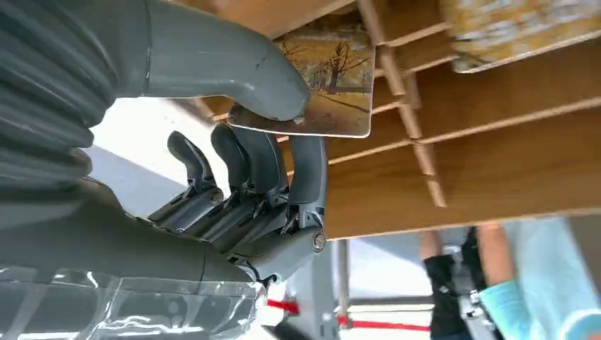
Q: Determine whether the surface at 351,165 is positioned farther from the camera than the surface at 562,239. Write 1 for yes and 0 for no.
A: 0
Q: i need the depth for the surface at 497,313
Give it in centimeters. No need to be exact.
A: 79
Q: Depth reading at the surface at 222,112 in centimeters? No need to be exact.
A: 18
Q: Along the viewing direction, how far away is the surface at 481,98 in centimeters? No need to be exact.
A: 16
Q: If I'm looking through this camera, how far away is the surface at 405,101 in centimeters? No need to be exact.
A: 15
